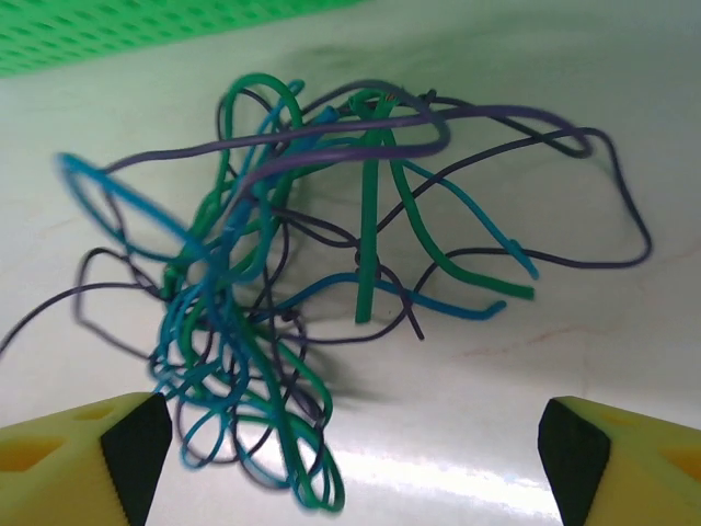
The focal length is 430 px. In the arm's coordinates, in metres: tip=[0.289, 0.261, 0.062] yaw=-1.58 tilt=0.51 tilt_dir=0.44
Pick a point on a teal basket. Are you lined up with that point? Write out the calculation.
Teal basket: pixel (139, 24)
Going straight down, the gripper lands at: (389, 362)
Gap right in the image ≈ -0.077 m
Gap up in the image ≈ 0.109 m
Image right, in the arm's axes = (cos(yaw), sin(yaw)) = (cos(-1.58), sin(-1.58)) = (-0.009, -1.000)
Image up, in the arm's axes = (-sin(yaw), cos(yaw)) = (1.000, -0.009)
Move = gap right × image right + gap up × image up = -0.077 × (-0.009, -1.000) + 0.109 × (1.000, -0.009) = (0.110, 0.076) m
Goal = tip + move = (0.289, 0.261) + (0.110, 0.076) = (0.399, 0.337) m
Length of the move = √(0.110² + 0.076²) = 0.134 m
Lined up (within 0.02 m)? 0.134 ≥ 0.02, so no
